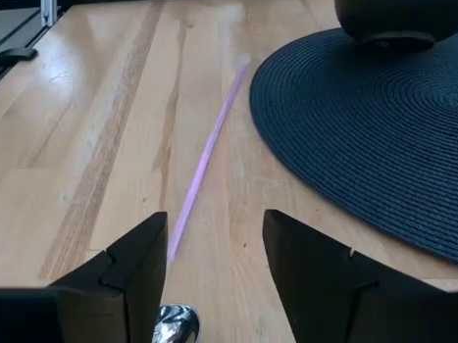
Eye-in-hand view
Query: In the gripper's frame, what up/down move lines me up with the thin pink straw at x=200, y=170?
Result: down by 3.6 cm
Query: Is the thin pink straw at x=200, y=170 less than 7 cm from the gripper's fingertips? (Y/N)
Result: N
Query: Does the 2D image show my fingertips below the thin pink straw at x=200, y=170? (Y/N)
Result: Y
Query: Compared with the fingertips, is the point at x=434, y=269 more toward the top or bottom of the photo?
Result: bottom
